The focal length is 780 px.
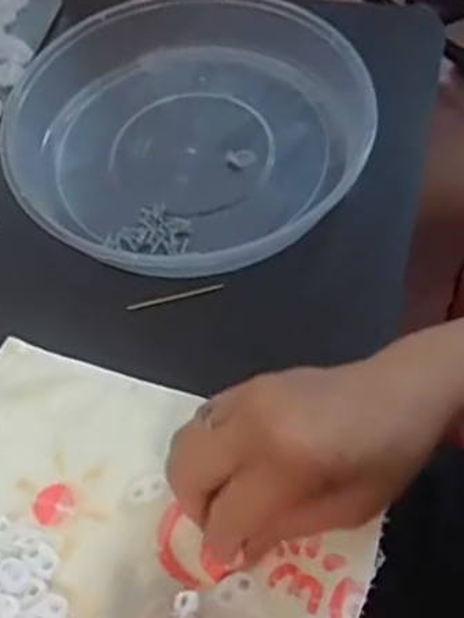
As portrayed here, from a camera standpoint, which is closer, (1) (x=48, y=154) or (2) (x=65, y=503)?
(2) (x=65, y=503)

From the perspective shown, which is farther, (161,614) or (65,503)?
(65,503)

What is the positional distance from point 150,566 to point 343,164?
283 millimetres

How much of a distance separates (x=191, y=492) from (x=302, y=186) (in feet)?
0.794

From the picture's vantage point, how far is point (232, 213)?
1.669 ft

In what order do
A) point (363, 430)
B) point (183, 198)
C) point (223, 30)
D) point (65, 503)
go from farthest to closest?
point (223, 30)
point (183, 198)
point (65, 503)
point (363, 430)

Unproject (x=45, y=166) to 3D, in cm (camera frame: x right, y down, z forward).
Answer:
(-12.0, -9.1, 50.9)

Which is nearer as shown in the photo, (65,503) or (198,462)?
(198,462)

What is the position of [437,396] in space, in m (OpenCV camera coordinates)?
(0.093, 0.040, 0.354)

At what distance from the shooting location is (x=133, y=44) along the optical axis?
59.8cm

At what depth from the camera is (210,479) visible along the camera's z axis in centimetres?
34.8

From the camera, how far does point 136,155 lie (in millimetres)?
542

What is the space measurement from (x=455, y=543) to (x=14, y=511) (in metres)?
0.304

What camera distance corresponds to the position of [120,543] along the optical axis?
15.39 inches

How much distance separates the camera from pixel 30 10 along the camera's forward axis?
65.3 centimetres

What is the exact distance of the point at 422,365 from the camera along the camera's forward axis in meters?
0.371

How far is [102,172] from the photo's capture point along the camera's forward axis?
525mm

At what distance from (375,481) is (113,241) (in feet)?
0.801

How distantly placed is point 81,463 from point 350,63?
31.6 centimetres

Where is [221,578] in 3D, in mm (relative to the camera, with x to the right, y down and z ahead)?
(-5, 133, 375)

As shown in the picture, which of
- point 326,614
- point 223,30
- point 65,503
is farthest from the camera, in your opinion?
point 223,30

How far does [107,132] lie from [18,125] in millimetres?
66

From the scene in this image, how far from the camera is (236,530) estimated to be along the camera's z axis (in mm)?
344
